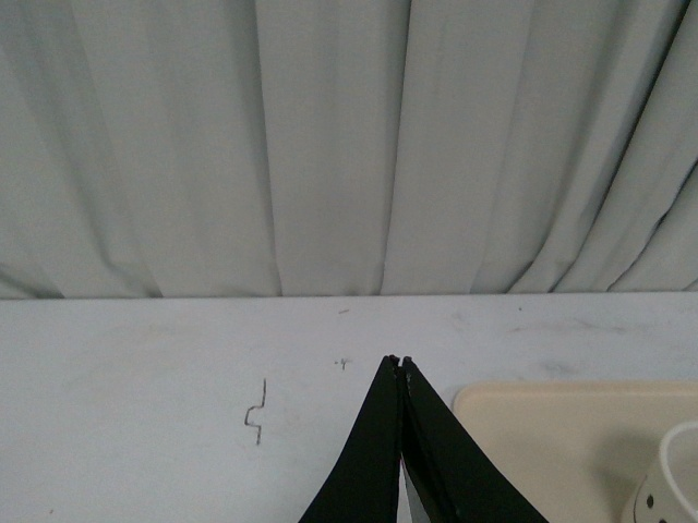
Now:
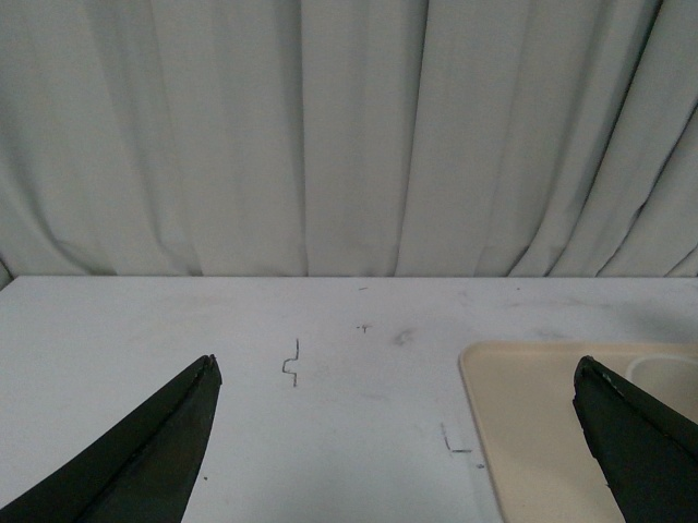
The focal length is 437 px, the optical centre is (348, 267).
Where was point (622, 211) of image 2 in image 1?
[641, 224]
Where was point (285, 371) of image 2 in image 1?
[247, 423]
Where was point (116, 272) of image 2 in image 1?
[62, 295]
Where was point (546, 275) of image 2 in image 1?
[552, 290]
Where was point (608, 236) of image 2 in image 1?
[623, 251]
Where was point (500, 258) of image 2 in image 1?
[499, 274]
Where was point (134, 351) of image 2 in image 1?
[73, 397]
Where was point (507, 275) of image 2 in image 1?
[507, 291]
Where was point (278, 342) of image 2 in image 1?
[242, 383]
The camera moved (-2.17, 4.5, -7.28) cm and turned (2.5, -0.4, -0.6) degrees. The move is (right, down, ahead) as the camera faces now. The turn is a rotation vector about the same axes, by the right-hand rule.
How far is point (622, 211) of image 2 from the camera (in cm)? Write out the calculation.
Same point in image 1: (641, 224)
Lens distortion: small
With the camera's turn undone = (641, 224) rotated by (-2.5, 0.4, 0.6) degrees = (645, 246)
Shift in y = 246 - 211 = 35 px
Pixels from centre = 246 - 267 = -21 px
Depth = (focal length × move down - pixels from centre × move ahead) / shift = (437 × 4.5 - (-21) × (-7.28)) / 35 = (1966.5 - 152.88) / 35 = 1813.62 / 35 = 51.8 cm
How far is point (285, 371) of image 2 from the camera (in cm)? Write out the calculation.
Same point in image 1: (247, 423)
Lens distortion: small
With the camera's turn undone = (247, 423) rotated by (-2.5, 0.4, 0.6) degrees = (247, 444)
Shift in y = 444 - 371 = 73 px
Pixels from centre = 444 - 267 = 177 px
Depth = (focal length × move down - pixels from centre × move ahead) / shift = (437 × 4.5 - 177 × (-7.28)) / 73 = (1966.5 - (-1288.56)) / 73 = 3255.06 / 73 = 44.6 cm
